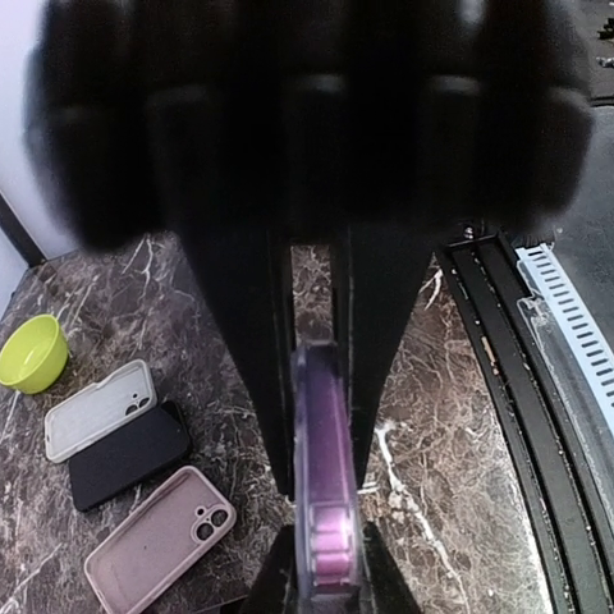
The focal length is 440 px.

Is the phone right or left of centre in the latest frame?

left

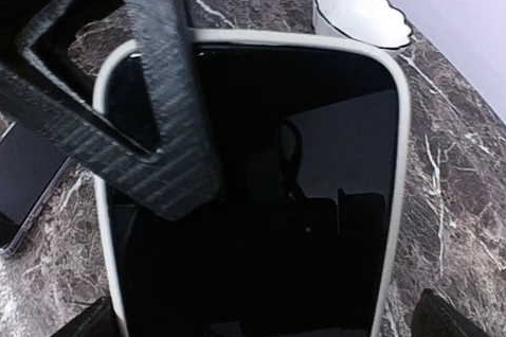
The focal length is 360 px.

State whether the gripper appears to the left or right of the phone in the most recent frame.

right

